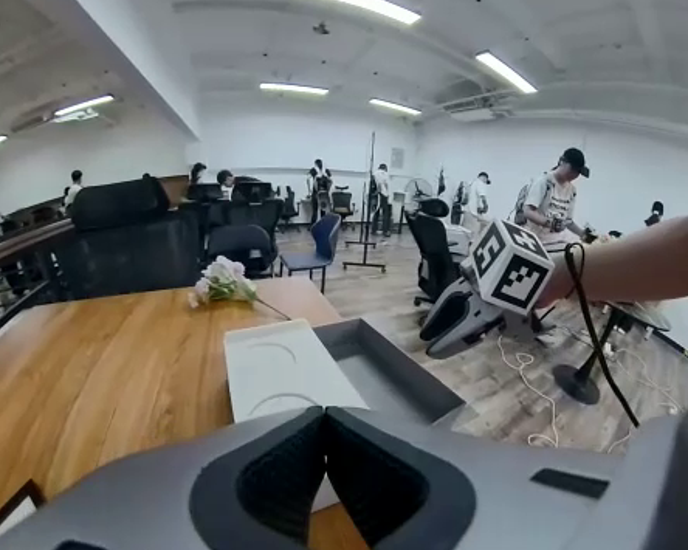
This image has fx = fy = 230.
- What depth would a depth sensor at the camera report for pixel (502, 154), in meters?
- 3.89 m.
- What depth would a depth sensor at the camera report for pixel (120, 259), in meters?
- 0.59 m.
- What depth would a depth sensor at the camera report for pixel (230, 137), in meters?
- 4.20 m.
